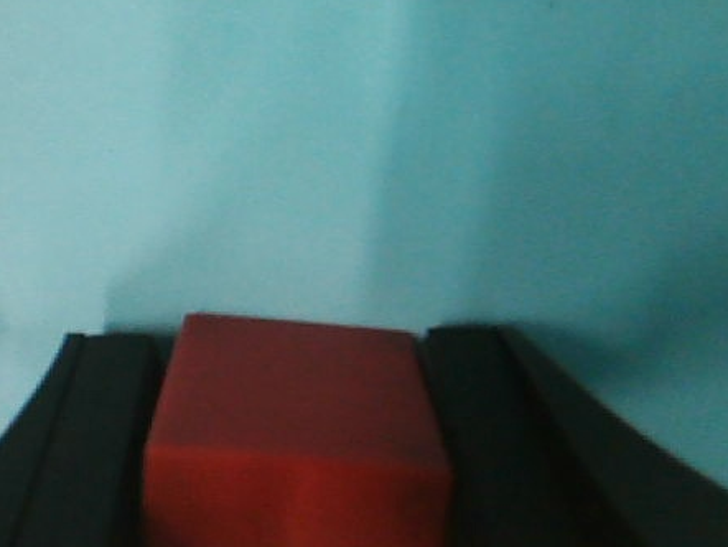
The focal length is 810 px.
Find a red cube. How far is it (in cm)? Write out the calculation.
Position in the image: (298, 473)
Edges: (145, 451), (443, 451)
Size in the image = 443 - 145 = 298 px
Physical size ≈ 3.4 cm
Distance = focal length × physical size / size in the image = 810 × 3.4 / 298 = 9.2 cm
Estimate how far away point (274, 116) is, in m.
0.117
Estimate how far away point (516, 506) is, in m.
0.087
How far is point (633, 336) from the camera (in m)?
0.123
